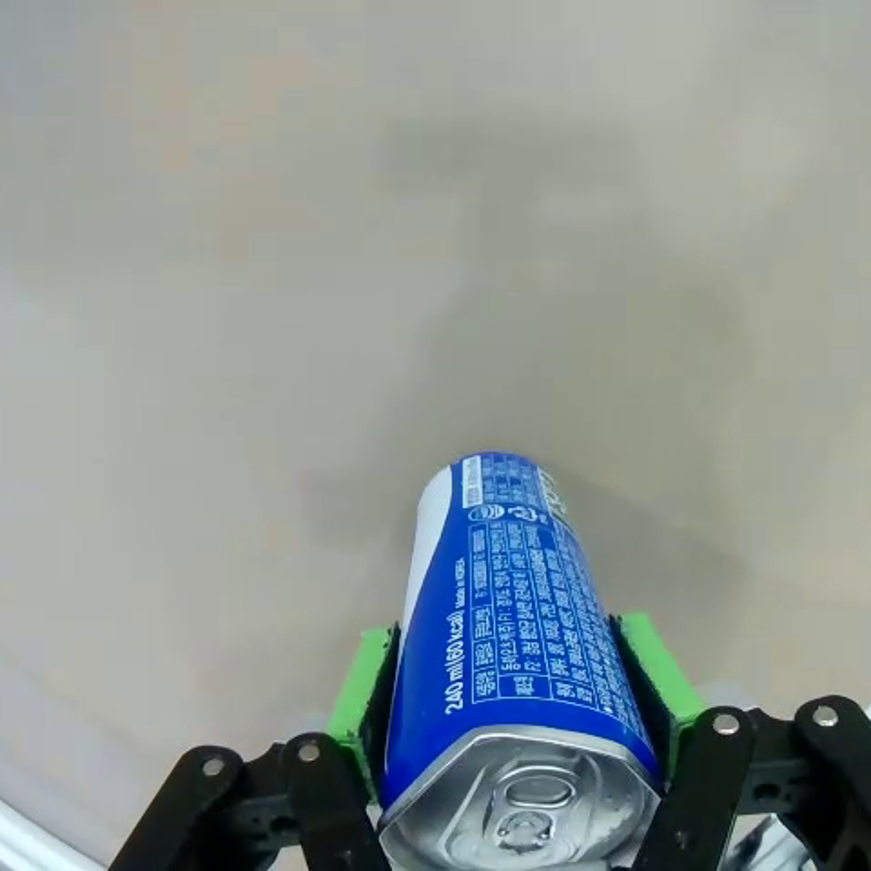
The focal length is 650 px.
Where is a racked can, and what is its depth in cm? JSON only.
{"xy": [519, 757], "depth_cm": 9.9}
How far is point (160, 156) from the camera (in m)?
0.193
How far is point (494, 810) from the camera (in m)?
0.103
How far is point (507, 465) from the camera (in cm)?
20.0
